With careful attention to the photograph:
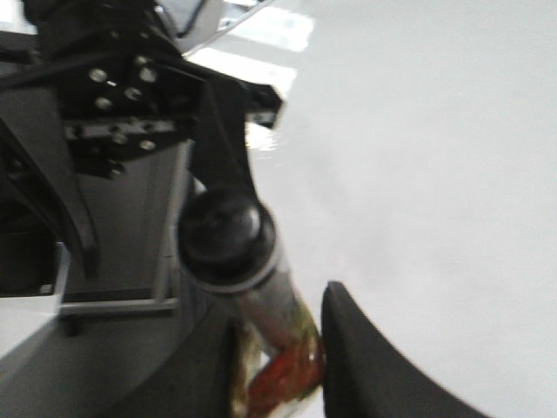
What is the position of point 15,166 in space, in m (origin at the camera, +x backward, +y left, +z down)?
(-0.171, 0.106, -0.013)

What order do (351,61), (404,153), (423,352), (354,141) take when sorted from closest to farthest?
(423,352)
(404,153)
(354,141)
(351,61)

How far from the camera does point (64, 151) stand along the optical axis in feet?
0.539

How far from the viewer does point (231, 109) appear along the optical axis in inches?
7.78

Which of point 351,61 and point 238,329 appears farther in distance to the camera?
point 351,61

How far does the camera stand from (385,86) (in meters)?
0.472

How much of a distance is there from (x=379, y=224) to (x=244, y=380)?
0.281 m

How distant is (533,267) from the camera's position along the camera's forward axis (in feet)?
0.919

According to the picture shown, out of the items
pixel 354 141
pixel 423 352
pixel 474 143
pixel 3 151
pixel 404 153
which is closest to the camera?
pixel 3 151

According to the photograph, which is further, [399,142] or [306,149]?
[306,149]

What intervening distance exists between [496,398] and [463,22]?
1.250 ft

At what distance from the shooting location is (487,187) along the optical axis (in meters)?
0.331

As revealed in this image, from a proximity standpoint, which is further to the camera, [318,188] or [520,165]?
[318,188]

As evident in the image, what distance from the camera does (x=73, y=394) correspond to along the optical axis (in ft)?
3.759

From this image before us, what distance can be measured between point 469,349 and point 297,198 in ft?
0.706

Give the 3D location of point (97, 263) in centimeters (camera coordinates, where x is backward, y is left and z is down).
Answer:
(-16.5, 7.1, 2.4)

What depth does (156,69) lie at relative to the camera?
19.5 cm

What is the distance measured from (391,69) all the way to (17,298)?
0.466m

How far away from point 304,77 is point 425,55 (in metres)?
0.167

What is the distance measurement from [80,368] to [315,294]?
1.125m

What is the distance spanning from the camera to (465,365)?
263 mm

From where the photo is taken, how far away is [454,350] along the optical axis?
272 mm

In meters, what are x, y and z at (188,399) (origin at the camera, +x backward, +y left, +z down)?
(-0.065, 0.014, 0.030)
